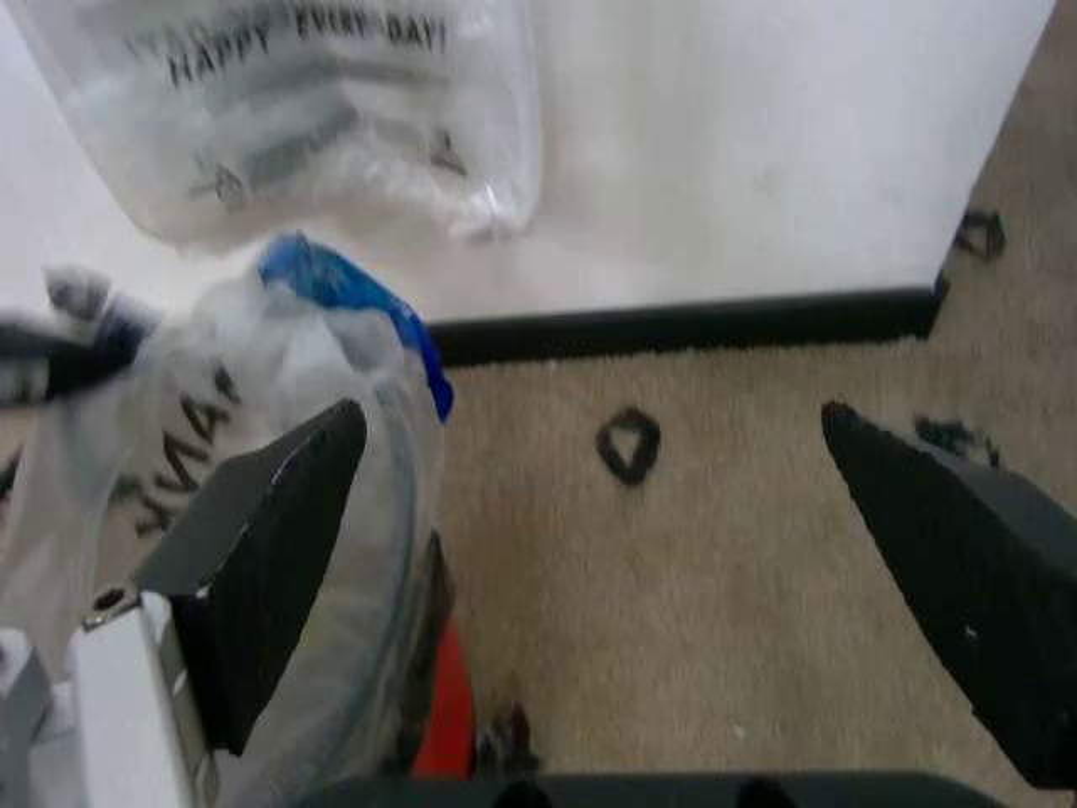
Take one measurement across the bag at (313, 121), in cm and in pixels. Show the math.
Actual size ≈ 31.1 cm
Edges: (69, 121), (539, 121)
Apparent size = 539 - 69 = 470 px
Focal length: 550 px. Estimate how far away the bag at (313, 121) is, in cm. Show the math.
Distance from the camera = focal length × actual size / apparent size = 550 × 31.1 / 470 = 36.4 cm
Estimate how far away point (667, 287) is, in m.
0.550
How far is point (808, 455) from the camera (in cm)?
52.3
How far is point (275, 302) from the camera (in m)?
0.291
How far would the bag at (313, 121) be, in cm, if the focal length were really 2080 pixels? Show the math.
Distance from the camera = focal length × actual size / apparent size = 2080 × 31.1 / 470 = 137.6 cm
